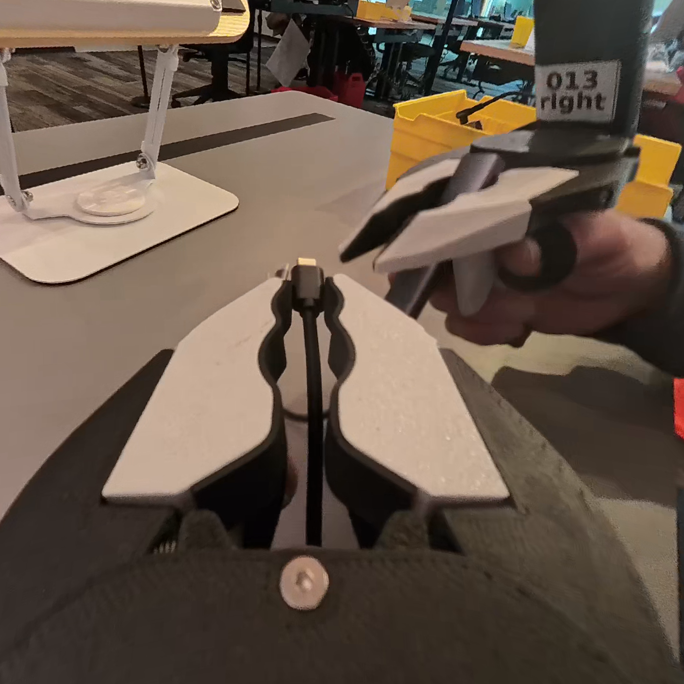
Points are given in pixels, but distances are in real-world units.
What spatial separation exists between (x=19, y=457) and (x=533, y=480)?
234mm

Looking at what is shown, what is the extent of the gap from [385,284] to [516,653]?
325 millimetres

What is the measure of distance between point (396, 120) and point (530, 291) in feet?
1.13

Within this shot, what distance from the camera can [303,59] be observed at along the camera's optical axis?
3.13 metres

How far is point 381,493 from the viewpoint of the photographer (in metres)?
0.07

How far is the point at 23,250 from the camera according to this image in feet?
0.97

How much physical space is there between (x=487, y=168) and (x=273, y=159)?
43.5 cm

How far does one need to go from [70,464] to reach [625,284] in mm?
263

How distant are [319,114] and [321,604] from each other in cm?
84.2

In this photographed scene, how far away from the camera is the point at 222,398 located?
0.08 meters

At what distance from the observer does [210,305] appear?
0.30 m

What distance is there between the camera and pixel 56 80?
9.401ft

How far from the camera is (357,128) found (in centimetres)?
70.8

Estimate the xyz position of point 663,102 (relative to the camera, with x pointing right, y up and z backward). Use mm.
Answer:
(1106, 843, -1411)

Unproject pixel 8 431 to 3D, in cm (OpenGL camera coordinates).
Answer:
(-18.0, -4.8, -19.8)

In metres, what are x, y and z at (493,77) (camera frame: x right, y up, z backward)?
(0.642, 1.151, -1.673)

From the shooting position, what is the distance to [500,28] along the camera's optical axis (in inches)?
173.79

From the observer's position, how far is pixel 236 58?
4.17 m
